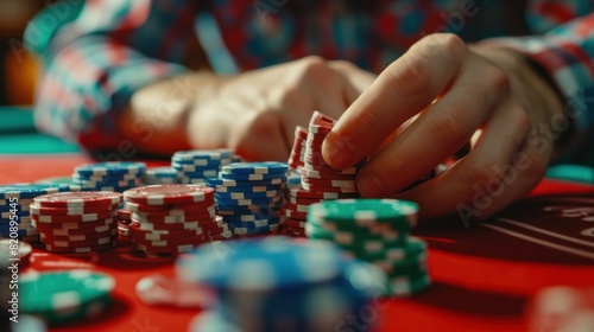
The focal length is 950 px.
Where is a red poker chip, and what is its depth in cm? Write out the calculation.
Pixel: (79, 199)
Edges: (35, 200), (121, 197)
Apparent size = √((121 − 35)² + (200 − 197)²) = 86 px
Physical size ≈ 3.5 cm
Depth = focal length × physical size ÷ apparent size = 950 × 3.5 ÷ 86 = 38.7 cm
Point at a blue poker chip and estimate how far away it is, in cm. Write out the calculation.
Pixel: (261, 265)
Edges: (176, 267), (345, 261)
Apparent size = √((345 − 176)² + (267 − 261)²) = 169 px
Physical size ≈ 4.6 cm
Depth = focal length × physical size ÷ apparent size = 950 × 4.6 ÷ 169 = 25.9 cm
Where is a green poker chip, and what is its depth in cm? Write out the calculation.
Pixel: (365, 214)
Edges: (308, 212), (416, 215)
Apparent size = √((416 − 308)² + (215 − 212)²) = 108 px
Physical size ≈ 3.7 cm
Depth = focal length × physical size ÷ apparent size = 950 × 3.7 ÷ 108 = 32.5 cm
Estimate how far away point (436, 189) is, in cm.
39.1
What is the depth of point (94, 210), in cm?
38.2
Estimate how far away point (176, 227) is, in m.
0.370
